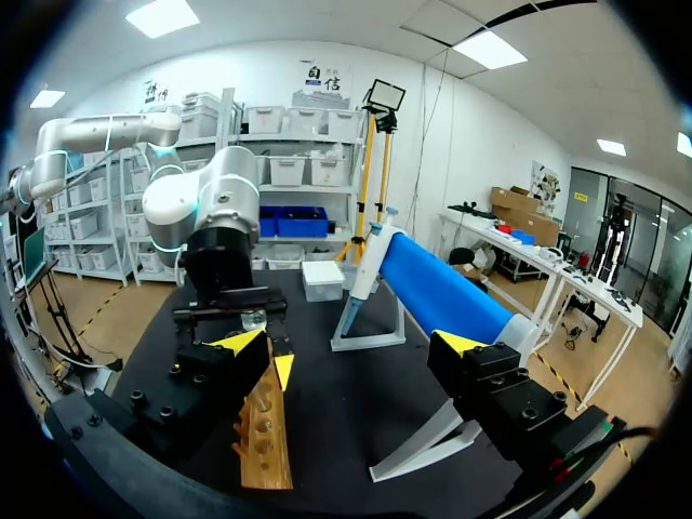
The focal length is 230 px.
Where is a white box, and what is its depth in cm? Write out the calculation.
Position in the image: (322, 278)
Edge pixels: (302, 282), (342, 280)
Size in pixels = sqrt((342 - 302)**2 + (282 - 280)**2) = 40 px
True size ~ 10.7 cm
Distance = focal length * true size / size in pixels = 230 * 10.7 / 40 = 61.5 cm
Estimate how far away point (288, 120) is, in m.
1.56
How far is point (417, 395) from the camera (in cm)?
34.0
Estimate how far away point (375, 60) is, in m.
1.88
